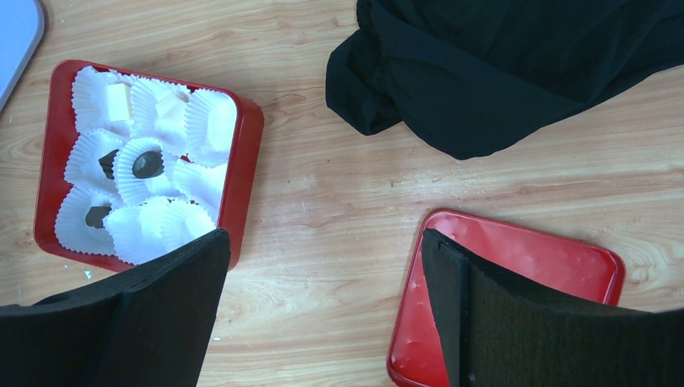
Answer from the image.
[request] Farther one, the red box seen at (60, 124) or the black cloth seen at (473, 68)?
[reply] The red box
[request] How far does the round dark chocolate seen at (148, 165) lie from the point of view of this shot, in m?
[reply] 0.35 m
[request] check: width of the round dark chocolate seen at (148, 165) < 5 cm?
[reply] Yes
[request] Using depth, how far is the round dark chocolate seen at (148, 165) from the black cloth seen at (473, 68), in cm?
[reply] 31 cm
